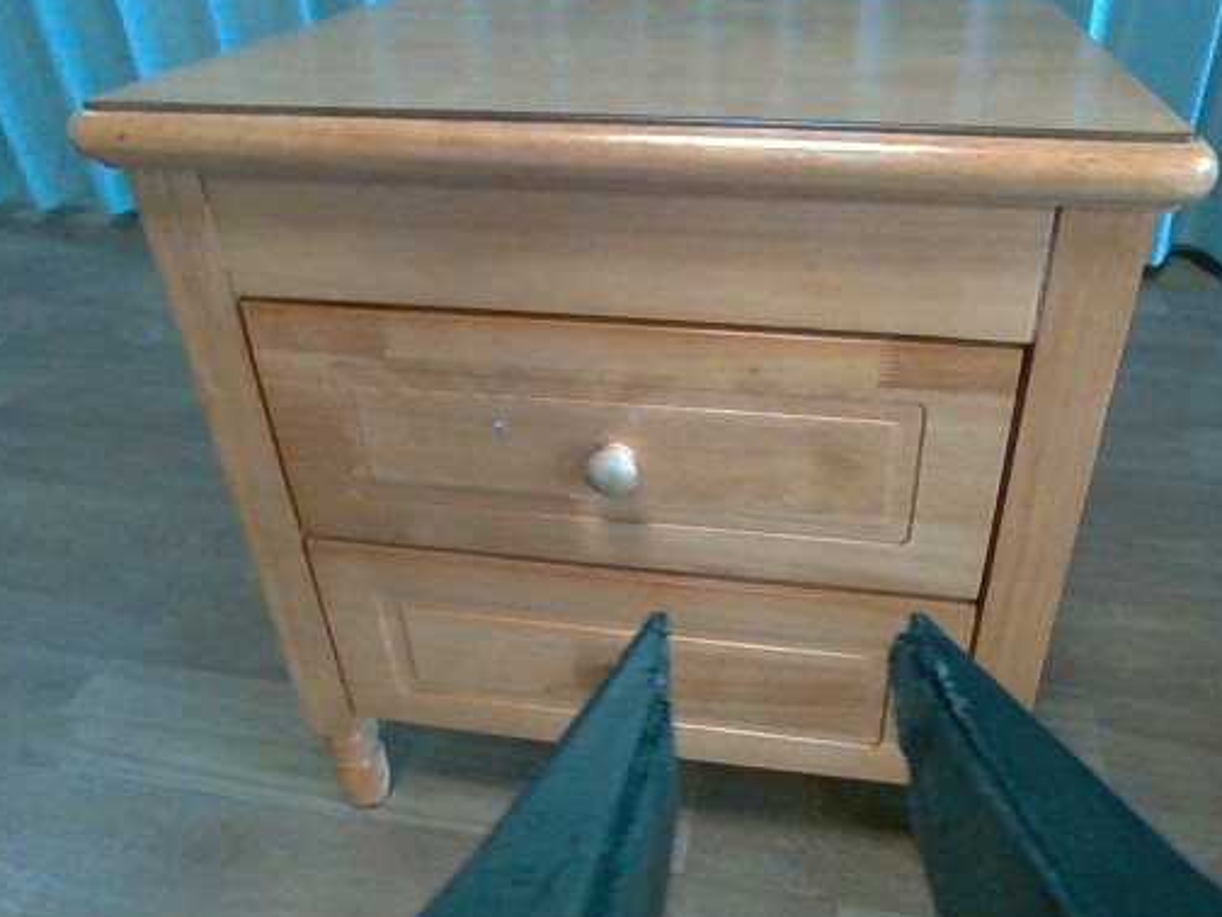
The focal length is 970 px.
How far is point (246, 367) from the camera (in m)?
0.493
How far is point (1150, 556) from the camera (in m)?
0.908
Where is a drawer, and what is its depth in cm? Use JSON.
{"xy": [801, 457], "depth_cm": 46.6}
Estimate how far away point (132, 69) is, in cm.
161.0
